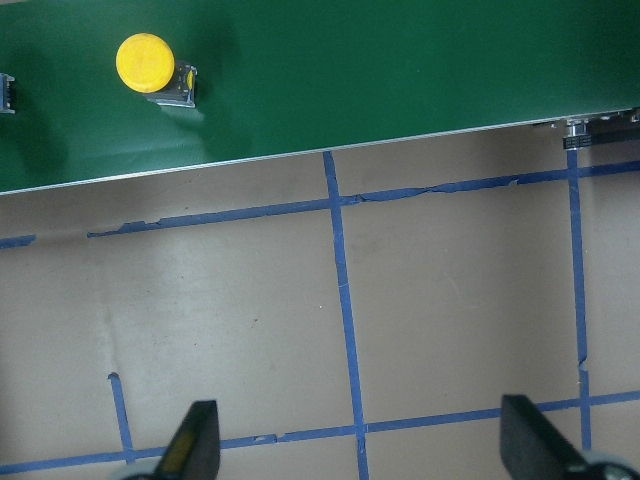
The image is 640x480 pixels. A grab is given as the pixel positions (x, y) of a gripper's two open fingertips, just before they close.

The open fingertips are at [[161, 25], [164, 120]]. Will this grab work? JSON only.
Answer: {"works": true}

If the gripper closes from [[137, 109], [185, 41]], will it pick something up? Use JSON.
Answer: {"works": true}

